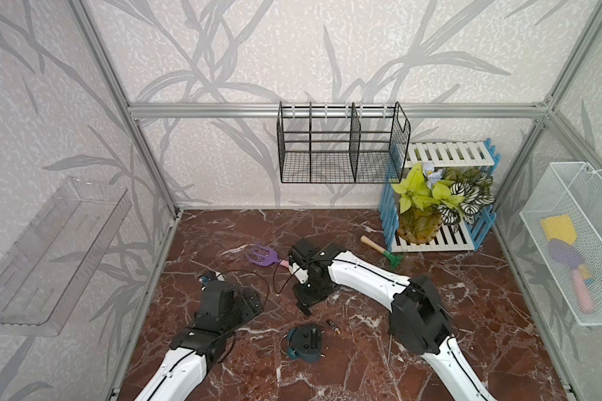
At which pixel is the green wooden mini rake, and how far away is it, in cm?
(394, 260), 108.8 cm
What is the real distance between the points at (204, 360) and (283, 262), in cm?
51.2
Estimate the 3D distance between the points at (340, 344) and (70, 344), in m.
0.645
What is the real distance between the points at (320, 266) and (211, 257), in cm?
49.7
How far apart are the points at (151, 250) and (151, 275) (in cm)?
9.1
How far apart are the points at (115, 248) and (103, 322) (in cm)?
20.4
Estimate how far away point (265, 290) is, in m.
1.016
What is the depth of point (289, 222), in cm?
119.7
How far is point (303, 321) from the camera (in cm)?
95.3
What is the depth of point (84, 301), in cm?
82.4
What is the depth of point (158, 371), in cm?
53.2
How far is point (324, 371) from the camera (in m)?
0.869
